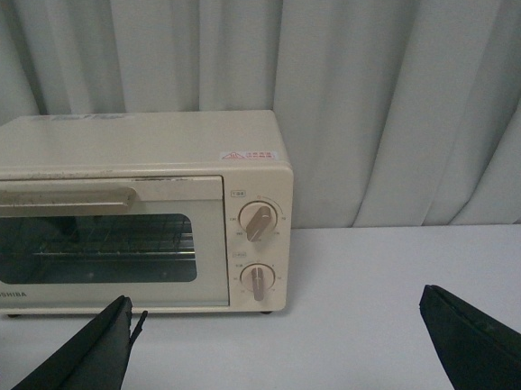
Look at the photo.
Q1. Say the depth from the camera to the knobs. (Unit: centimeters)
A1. 33.6 centimetres

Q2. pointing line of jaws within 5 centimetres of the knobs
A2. no

